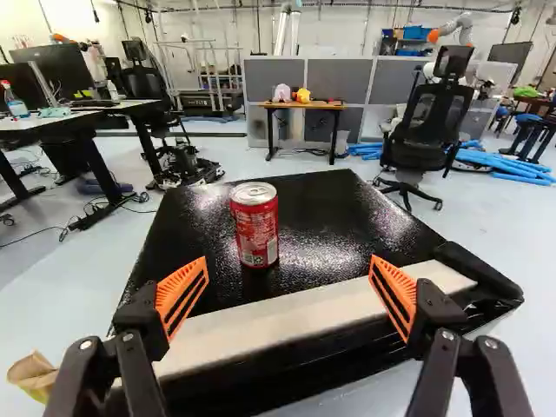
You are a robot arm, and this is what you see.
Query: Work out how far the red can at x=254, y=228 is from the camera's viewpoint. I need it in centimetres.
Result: 24.9 cm
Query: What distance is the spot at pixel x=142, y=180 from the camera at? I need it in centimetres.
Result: 237.6 cm
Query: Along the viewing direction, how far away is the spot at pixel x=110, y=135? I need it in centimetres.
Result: 399.9 cm
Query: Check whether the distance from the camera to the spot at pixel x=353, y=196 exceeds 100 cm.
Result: Nope
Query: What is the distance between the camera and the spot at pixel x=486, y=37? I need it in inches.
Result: 211.4 in
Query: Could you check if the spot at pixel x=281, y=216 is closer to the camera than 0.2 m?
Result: Nope
